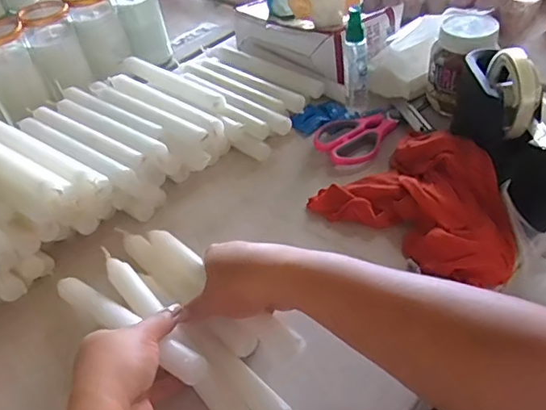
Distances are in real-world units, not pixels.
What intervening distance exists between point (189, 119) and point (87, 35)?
308mm

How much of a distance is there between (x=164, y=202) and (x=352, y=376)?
30.1 centimetres

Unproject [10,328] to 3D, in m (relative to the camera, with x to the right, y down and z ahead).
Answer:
(-0.252, 0.118, 0.495)

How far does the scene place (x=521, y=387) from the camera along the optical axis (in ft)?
0.956

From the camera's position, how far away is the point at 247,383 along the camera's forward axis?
399 mm

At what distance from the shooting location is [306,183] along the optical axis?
587mm

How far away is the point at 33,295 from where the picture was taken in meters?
0.512

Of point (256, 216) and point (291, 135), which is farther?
point (291, 135)

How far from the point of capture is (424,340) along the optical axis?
32.0cm

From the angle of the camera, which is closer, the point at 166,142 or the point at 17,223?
the point at 17,223

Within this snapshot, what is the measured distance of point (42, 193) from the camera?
1.530 ft

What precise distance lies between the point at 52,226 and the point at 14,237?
0.035 meters

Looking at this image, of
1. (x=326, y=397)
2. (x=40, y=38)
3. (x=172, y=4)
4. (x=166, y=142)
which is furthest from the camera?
(x=172, y=4)

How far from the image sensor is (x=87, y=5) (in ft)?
2.486

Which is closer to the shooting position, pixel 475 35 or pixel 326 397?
pixel 326 397

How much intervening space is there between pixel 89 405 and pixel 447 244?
0.324 meters

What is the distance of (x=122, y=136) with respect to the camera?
0.566 m

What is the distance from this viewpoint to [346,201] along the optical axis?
545 mm

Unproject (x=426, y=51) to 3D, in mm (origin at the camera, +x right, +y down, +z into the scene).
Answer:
(191, -191, 644)

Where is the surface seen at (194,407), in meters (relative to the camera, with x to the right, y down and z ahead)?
(-0.059, 0.153, 0.387)

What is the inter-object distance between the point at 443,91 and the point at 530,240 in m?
0.235

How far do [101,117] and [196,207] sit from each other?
0.158 meters

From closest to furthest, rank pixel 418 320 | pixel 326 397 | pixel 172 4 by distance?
pixel 418 320 → pixel 326 397 → pixel 172 4
